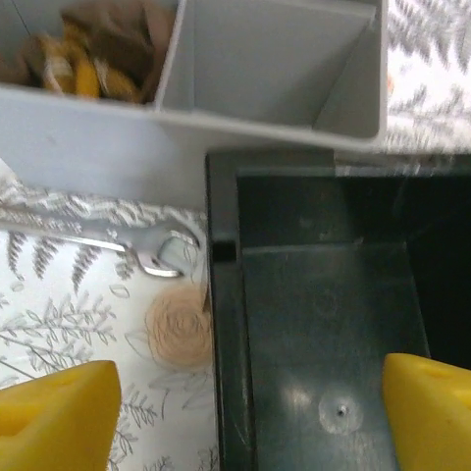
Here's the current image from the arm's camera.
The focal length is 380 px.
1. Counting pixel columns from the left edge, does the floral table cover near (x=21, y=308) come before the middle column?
Yes
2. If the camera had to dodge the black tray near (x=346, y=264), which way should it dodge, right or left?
Left
